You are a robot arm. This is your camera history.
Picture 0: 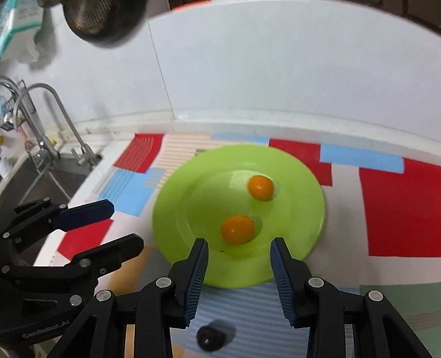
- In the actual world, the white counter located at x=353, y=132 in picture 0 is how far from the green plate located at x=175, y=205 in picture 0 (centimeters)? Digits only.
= 29.2
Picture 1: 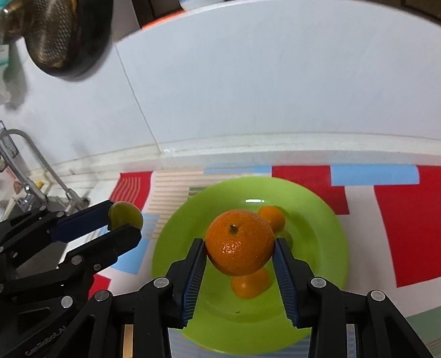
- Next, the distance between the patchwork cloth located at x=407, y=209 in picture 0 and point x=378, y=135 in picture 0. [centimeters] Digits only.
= 12.7
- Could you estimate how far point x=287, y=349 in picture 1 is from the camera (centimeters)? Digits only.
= 13.5
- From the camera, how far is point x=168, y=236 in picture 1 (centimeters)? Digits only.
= 24.6
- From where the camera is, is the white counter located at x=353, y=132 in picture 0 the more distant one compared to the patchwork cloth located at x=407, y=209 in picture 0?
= yes
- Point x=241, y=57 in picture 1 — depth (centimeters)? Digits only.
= 21.2
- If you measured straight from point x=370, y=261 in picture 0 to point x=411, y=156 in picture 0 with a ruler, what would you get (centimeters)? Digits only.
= 21.7
